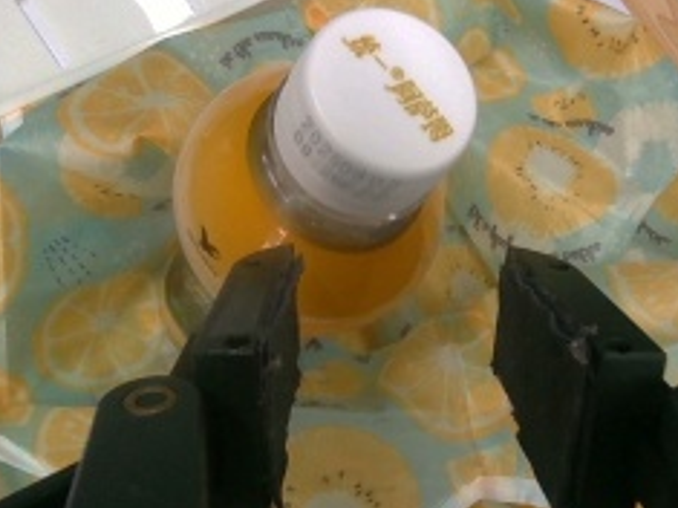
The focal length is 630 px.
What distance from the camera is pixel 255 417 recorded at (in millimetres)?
72

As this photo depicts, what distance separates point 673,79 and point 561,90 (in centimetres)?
4.0

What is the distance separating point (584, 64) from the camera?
0.792 ft

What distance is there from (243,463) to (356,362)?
0.405 feet

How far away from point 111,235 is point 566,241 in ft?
0.502

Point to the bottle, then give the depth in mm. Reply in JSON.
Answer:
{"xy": [362, 142], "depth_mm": 94}

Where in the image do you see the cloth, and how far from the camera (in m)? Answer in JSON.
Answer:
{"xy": [592, 197], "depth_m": 0.220}

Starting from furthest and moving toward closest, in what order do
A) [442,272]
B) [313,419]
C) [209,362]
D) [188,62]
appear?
[442,272] → [188,62] → [313,419] → [209,362]

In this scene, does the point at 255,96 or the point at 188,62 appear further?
the point at 188,62

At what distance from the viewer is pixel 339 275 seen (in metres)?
0.110

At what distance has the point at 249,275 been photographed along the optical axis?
0.089 m

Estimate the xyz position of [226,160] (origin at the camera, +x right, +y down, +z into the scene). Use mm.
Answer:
(-22, -18, 121)

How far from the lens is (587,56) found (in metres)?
0.240

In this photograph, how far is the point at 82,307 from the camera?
8.25 inches

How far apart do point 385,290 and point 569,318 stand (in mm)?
41

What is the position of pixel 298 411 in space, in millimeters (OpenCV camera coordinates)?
(-11, 44, 175)

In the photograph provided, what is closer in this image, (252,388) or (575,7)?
(252,388)

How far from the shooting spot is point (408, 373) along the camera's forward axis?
18.7cm

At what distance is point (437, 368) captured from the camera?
0.189m
